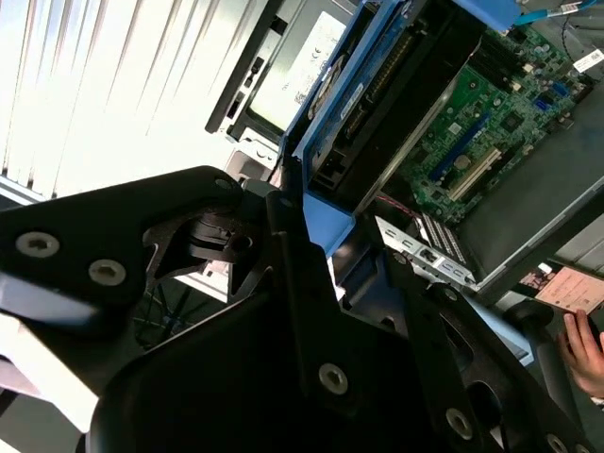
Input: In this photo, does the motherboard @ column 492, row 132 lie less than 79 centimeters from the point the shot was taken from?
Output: yes
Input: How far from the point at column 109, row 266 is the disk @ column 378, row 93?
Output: 10.3 centimeters
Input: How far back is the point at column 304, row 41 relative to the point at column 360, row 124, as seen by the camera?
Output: 17.6 centimeters
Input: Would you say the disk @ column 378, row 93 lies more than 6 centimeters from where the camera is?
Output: yes
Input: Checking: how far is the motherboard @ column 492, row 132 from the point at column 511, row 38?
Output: 10.9 centimeters
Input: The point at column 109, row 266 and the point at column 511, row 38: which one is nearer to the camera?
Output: the point at column 109, row 266
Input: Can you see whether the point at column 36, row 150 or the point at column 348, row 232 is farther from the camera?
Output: the point at column 36, row 150
